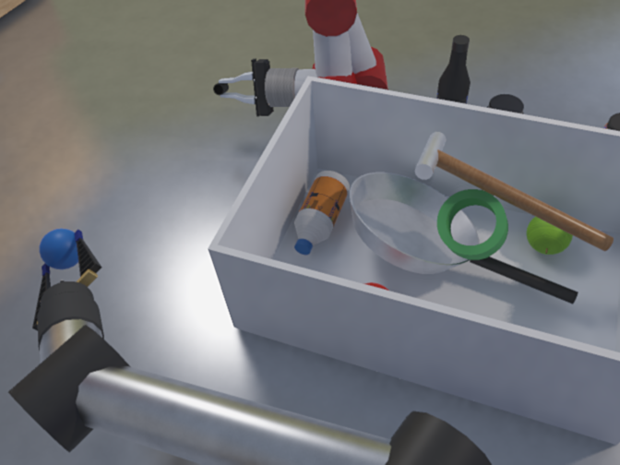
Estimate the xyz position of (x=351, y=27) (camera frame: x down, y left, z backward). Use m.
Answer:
(-0.366, -0.075, -1.053)

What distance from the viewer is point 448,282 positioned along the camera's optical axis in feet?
3.323

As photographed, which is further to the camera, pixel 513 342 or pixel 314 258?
pixel 314 258

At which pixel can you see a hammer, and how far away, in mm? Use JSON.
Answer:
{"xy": [506, 192], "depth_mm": 898}

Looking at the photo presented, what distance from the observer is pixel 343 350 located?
2.975 ft

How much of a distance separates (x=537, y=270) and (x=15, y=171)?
1.066 m

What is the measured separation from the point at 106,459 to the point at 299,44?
1.049 metres

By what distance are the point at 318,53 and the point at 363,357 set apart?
21.60 inches

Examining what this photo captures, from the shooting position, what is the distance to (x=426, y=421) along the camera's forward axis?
18.53 inches

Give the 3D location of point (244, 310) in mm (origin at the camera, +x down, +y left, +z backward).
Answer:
(122, 102, -923)

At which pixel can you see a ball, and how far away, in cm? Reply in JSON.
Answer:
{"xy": [59, 249], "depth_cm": 78.6}

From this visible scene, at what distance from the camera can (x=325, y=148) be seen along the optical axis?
3.778 feet

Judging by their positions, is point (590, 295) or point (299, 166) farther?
point (299, 166)

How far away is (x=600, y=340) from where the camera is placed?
92.8 cm

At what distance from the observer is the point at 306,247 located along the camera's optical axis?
1024 millimetres

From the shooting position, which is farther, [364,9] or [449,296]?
[364,9]

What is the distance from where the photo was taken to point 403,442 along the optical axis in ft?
1.526

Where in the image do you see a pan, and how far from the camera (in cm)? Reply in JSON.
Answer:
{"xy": [416, 232], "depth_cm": 104.1}

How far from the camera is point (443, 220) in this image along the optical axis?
0.936 metres

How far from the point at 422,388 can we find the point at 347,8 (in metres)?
0.636
